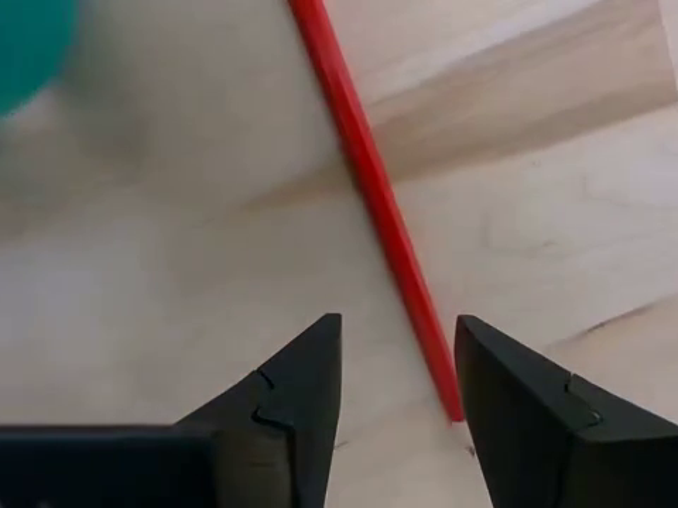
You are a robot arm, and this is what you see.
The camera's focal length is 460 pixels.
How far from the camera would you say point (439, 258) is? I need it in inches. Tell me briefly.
The scene depth at point (439, 258) is 4.9 inches.
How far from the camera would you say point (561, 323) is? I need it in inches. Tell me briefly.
The scene depth at point (561, 323) is 5.1 inches.
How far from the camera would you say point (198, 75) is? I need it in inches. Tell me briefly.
The scene depth at point (198, 75) is 4.5 inches.
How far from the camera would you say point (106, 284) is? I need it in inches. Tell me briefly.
The scene depth at point (106, 284) is 5.1 inches.
